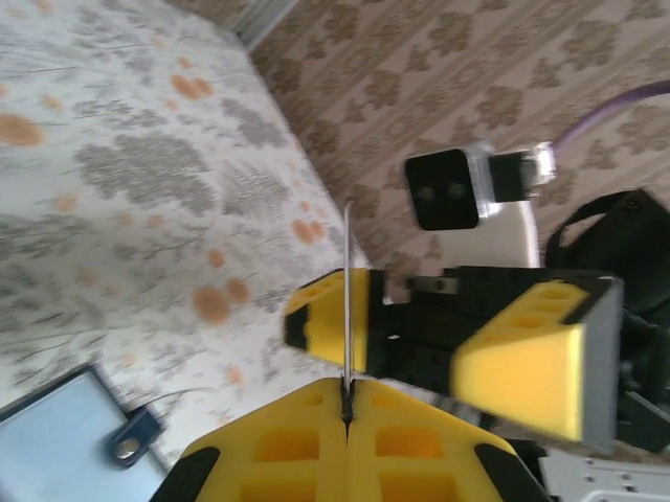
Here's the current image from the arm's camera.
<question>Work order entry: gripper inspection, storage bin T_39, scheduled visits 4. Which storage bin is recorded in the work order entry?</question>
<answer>Storage bin T_39.</answer>
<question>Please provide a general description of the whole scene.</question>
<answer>A gripper with yellow fingers holds a slender metal rod over a surface covered with a floral cloth. Another black and yellow mechanism stands to the right, near a small black device with a purple cable. A pale panel with a dark edge lies at the lower left, and patterned wallpaper is visible in the background.</answer>
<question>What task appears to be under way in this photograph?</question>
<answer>A gripper appears to be holding a thin metal rod above a table, although the purpose is not clear.</answer>
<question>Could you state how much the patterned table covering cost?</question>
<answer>The price of the table covering cannot be determined from the photograph.</answer>
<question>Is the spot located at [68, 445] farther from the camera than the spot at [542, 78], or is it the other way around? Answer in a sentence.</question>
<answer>The spot at [542, 78], it's more distant.</answer>
